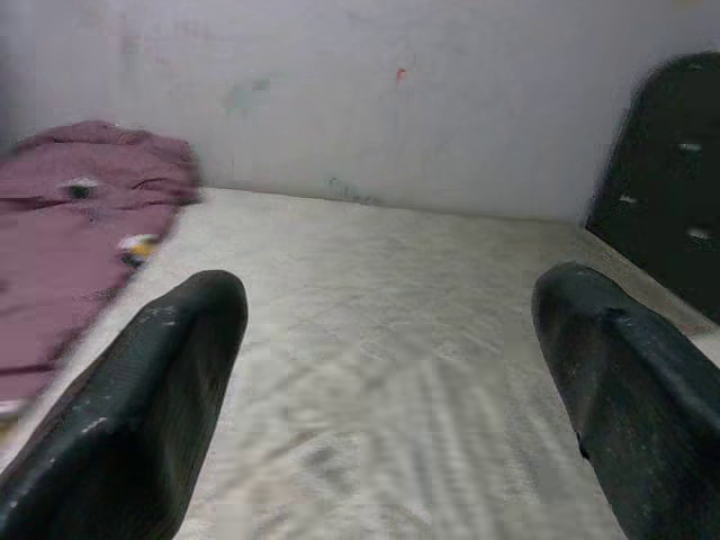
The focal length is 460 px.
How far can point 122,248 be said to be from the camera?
904mm

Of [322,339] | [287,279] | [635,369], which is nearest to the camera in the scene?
[635,369]

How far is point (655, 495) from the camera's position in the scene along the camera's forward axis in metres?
0.064

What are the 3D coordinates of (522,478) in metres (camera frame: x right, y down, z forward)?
(0.200, 0.263, 0.574)

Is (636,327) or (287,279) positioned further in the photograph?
(287,279)

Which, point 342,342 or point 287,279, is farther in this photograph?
point 287,279

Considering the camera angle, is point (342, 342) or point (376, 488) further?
point (342, 342)

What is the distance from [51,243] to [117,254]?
0.419ft

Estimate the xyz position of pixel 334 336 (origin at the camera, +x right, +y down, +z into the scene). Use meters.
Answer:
(-0.049, 0.114, 0.781)

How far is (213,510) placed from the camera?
0.486 metres

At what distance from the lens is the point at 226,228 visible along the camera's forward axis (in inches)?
43.18

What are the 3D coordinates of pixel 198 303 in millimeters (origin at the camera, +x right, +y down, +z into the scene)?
(-29, 6, 80)

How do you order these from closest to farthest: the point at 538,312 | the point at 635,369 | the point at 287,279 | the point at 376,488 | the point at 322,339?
the point at 635,369
the point at 538,312
the point at 376,488
the point at 322,339
the point at 287,279

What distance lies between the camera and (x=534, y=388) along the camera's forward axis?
73.6 centimetres

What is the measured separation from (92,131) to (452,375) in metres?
1.115

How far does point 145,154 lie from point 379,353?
0.859 metres

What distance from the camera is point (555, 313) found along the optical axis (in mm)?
93

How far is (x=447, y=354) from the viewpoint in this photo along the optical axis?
0.781 metres

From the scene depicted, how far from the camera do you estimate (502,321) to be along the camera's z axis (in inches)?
35.58

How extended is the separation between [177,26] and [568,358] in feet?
4.448

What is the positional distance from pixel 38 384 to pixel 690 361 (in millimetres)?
715

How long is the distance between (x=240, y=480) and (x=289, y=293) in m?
0.413

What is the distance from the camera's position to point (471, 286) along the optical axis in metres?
1.017
